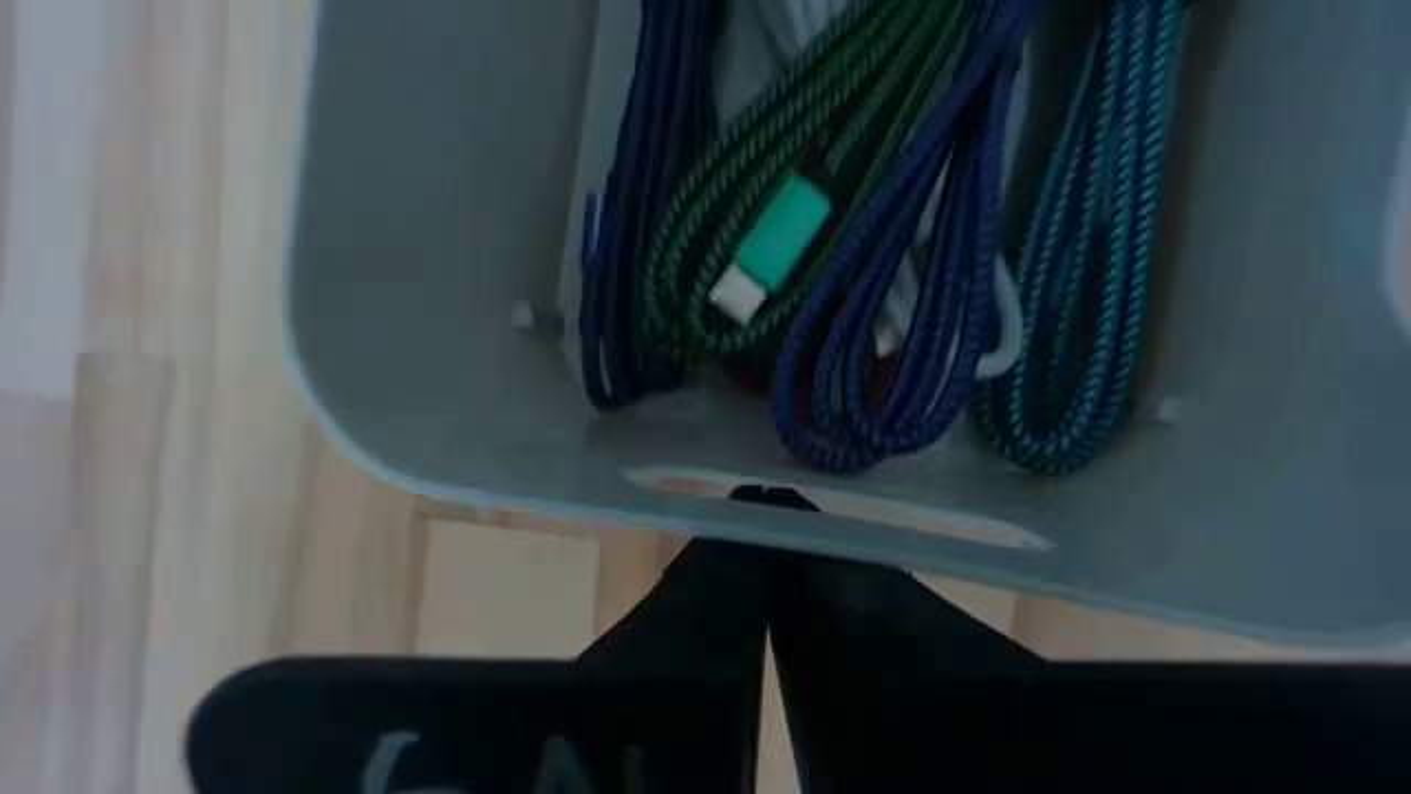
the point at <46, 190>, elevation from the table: 0 centimeters
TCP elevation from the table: 5 centimeters
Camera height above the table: 16 centimeters
